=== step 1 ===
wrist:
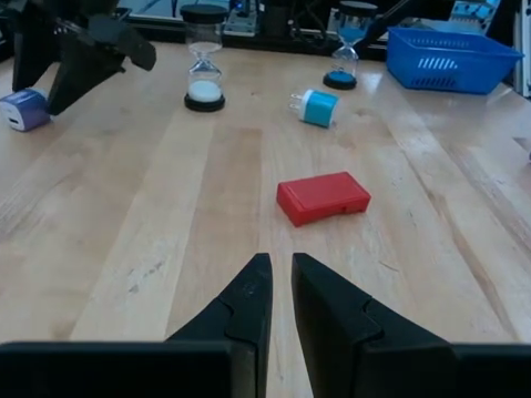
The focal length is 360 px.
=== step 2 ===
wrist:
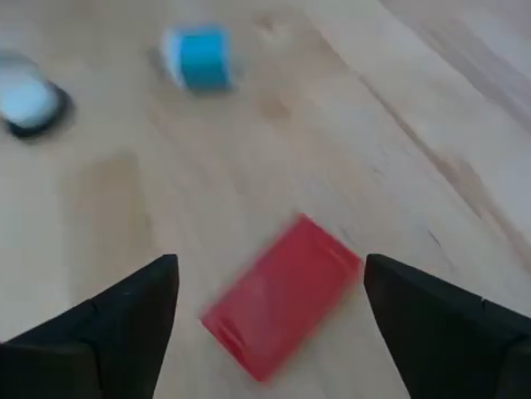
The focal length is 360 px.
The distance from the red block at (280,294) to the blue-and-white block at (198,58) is 13.9cm.
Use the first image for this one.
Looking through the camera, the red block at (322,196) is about 25.9cm away.
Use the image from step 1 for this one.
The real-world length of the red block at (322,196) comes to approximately 6.5cm.
